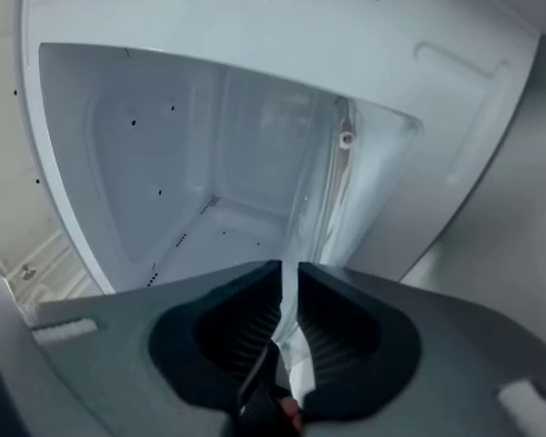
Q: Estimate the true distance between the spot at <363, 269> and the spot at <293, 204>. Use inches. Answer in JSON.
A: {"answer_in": 11.4}
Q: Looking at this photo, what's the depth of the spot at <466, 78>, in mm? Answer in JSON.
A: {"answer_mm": 34}
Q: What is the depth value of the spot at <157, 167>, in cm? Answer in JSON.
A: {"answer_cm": 23.1}
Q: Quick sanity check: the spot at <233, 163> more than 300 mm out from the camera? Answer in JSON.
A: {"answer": true}
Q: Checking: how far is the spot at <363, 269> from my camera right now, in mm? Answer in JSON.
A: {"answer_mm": 97}
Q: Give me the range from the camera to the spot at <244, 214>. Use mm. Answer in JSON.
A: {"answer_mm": 396}
